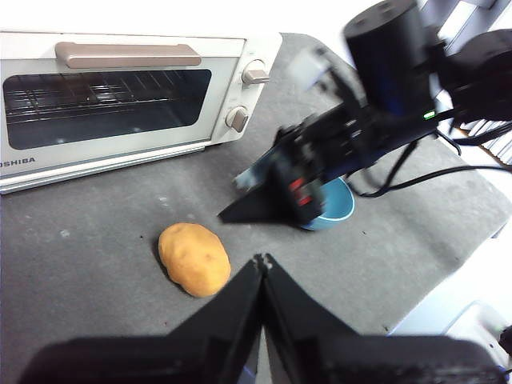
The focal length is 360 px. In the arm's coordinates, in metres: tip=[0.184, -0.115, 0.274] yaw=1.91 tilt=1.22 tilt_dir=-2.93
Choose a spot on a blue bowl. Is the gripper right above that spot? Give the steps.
Blue bowl: at (340, 203)
Going straight down, the gripper lands: below the picture
Error right in the picture ≈ 0.205 m
Error up in the picture ≈ 0.329 m
Picture right, in the arm's axes = (cos(yaw), sin(yaw)) = (cos(1.91), sin(1.91)) = (-0.333, 0.943)
Picture up, in the arm's axes = (-sin(yaw), cos(yaw)) = (-0.943, -0.333)
Move = error right * picture right + error up * picture up = 0.205 * (-0.333, 0.943) + 0.329 * (-0.943, -0.333) = (-0.379, 0.084) m
Goal = tip + move = (0.184, -0.115) + (-0.379, 0.084) = (-0.195, -0.031) m
Distance to move = sqrt((-0.379)^2 + 0.084^2) = 0.388 m
Lined up (within 0.02 m)? 0.388 >= 0.02, so no
